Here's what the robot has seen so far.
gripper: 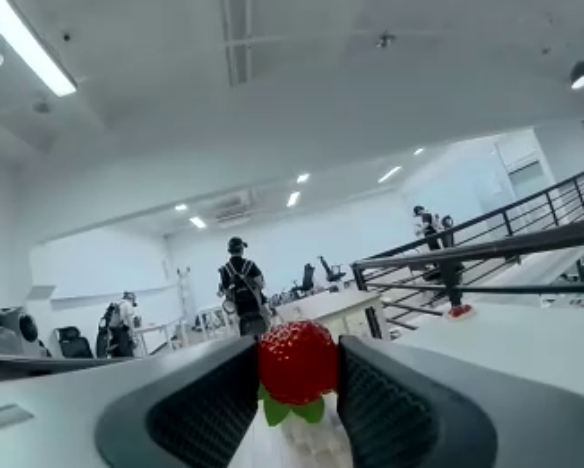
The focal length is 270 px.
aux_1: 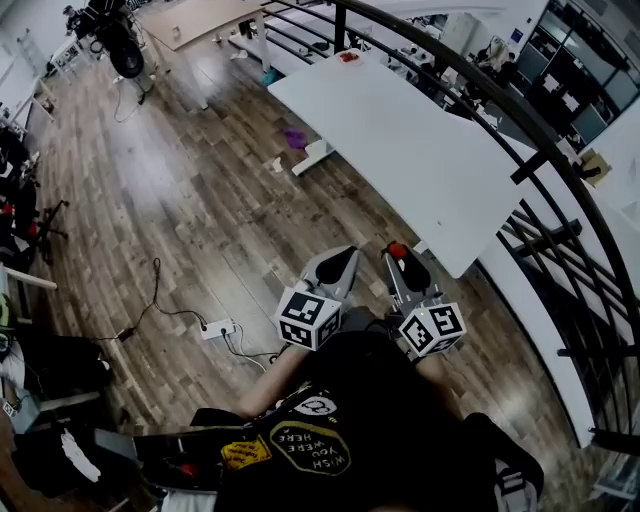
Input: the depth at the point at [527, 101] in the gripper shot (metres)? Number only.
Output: 3.57
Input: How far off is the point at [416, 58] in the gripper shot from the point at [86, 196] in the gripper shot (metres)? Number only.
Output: 4.73
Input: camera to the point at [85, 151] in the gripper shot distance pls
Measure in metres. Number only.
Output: 2.64
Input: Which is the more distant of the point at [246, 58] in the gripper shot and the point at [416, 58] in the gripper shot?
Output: point at [416, 58] in the gripper shot
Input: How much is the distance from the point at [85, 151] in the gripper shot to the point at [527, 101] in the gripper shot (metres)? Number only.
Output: 6.93
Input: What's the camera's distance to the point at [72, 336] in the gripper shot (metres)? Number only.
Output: 2.69
